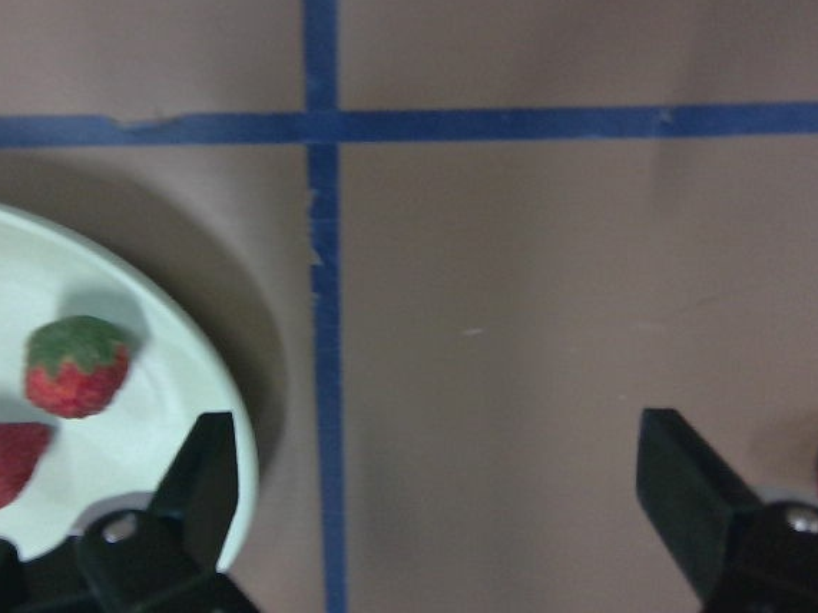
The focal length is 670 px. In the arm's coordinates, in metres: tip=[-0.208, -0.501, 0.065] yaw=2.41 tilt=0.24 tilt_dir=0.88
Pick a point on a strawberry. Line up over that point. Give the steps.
Strawberry: at (78, 355)
Spot straight below the gripper: (423, 292)
Error right in the picture ≈ -0.104 m
Error up in the picture ≈ -0.005 m
Picture right, in the arm's axes = (cos(yaw), sin(yaw)) = (cos(2.41), sin(2.41)) = (-0.744, 0.668)
Picture up, in the arm's axes = (-sin(yaw), cos(yaw)) = (-0.668, -0.744)
Move = error right × picture right + error up × picture up = -0.104 × (-0.744, 0.668) + (-0.005) × (-0.668, -0.744) = (0.081, -0.066) m
New position = tip + move = (-0.208, -0.501) + (0.081, -0.066) = (-0.127, -0.567) m
Distance to move = √(0.081² + (-0.066)²) = 0.104 m
Already lined up (within 0.02 m)? 0.104 ≥ 0.02, so no
